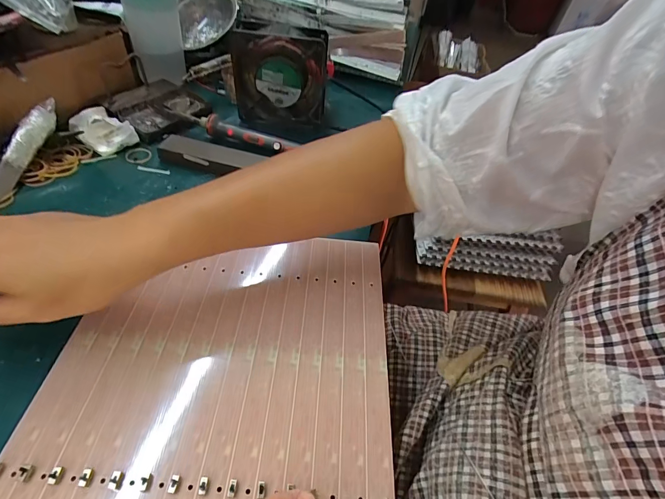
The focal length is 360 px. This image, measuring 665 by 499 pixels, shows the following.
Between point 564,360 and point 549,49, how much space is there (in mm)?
186

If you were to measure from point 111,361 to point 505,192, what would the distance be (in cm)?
30.9

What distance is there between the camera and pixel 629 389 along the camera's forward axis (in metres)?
0.168

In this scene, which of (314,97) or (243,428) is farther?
(314,97)

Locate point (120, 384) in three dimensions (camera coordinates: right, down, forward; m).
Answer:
(-0.149, 0.095, 0.256)

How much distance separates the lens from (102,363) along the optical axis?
0.263 metres

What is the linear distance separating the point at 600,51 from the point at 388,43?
50.1 cm

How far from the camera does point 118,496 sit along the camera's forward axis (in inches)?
8.41

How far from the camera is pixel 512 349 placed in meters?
0.324

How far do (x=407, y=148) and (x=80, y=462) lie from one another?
0.974 feet

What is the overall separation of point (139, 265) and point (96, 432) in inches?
4.34

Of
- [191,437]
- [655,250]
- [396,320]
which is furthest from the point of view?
[396,320]

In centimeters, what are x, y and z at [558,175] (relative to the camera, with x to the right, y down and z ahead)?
(14.7, -4.8, 23.7)

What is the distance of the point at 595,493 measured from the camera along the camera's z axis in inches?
6.54

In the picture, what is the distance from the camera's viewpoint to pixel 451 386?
0.332 meters

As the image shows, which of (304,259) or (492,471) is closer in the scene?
(492,471)

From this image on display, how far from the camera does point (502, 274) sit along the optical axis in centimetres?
65.2

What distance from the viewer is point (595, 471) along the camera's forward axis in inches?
6.60

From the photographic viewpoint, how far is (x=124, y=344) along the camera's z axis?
0.901ft

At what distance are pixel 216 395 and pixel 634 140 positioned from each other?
299 mm

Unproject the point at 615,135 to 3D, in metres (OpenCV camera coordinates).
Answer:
(0.154, -0.062, 0.198)

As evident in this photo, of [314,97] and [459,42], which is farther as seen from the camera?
[459,42]

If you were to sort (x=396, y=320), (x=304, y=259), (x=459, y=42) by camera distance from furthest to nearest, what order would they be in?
(x=459, y=42) → (x=396, y=320) → (x=304, y=259)
